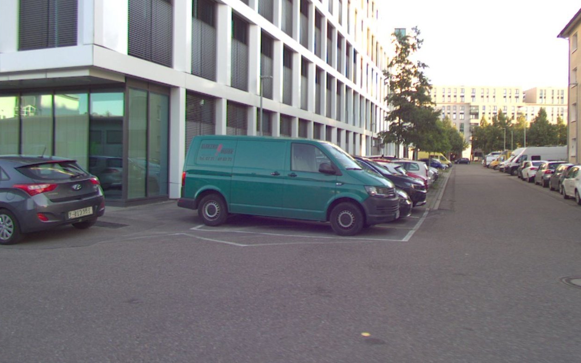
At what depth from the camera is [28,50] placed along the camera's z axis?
11.9m

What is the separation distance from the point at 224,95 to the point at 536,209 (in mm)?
11543

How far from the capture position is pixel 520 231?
9.92 metres

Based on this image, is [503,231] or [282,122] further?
[282,122]

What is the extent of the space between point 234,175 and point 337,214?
235 cm

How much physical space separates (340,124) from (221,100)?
17925mm

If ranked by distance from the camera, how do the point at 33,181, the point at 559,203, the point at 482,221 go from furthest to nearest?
the point at 559,203 → the point at 482,221 → the point at 33,181

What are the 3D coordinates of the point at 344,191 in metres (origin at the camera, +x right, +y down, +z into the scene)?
(1.08, 0.18, 9.09)

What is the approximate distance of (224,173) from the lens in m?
10.0

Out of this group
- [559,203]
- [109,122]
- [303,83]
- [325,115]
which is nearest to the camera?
[559,203]

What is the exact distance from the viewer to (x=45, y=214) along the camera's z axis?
27.0ft

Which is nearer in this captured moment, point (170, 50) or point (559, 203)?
point (170, 50)

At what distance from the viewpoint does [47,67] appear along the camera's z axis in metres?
11.7

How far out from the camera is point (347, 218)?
9093 millimetres

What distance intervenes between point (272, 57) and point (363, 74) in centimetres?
2201

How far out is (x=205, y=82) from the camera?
15.8 meters

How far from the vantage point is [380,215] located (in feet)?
29.4

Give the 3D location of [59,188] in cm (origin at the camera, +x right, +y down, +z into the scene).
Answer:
(-397, 9, 841)

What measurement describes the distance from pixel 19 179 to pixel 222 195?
372cm

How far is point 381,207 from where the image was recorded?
356 inches

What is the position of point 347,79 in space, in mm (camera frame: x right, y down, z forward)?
(4713, -8067, 37042)

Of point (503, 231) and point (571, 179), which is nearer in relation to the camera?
point (503, 231)

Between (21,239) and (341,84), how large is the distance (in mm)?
28637
